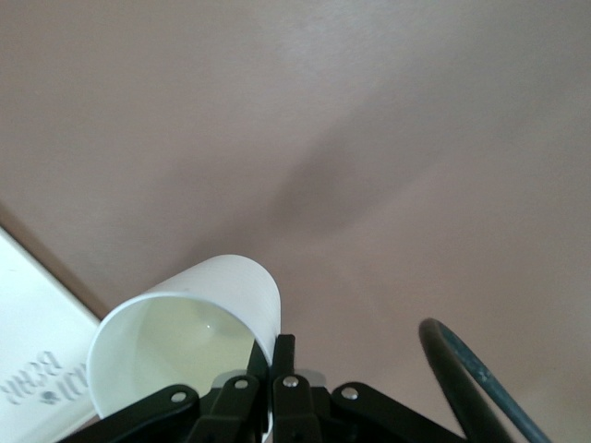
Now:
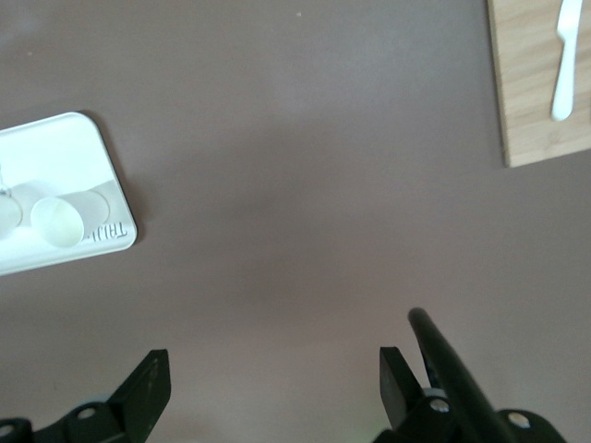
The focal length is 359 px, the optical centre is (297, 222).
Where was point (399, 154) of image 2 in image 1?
[525, 16]
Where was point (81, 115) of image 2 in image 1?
out of view
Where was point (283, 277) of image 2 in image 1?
[402, 321]
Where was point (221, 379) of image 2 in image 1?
out of view
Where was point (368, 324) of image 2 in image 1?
[570, 333]
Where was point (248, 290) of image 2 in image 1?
[354, 367]
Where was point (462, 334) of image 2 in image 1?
out of view
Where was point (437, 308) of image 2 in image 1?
out of view
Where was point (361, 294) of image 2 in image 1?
[541, 291]
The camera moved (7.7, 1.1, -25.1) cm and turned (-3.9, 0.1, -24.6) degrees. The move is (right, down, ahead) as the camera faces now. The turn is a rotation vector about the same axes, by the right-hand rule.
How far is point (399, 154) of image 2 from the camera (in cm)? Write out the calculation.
Same point in image 1: (525, 16)
Lens distortion: small
Without the rotation = (525, 16) rotated by (3.9, -0.1, 24.6) degrees = (604, 103)
Disparity in x = 604 − 399 = 205 px
Pixels from centre = 604 − 297 = 307 px
Depth = (focal length × move right − pixels from centre × move ahead) ÷ disparity = (359 × 7.7 − 307 × (-25.1)) ÷ 205 = (2764.3 − (-7705.7)) ÷ 205 = 10470 ÷ 205 = 51.1 cm
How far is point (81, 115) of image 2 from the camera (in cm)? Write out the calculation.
Same point in image 1: out of view, so can't triangulate
Estimated depth ≈ 51.3 cm
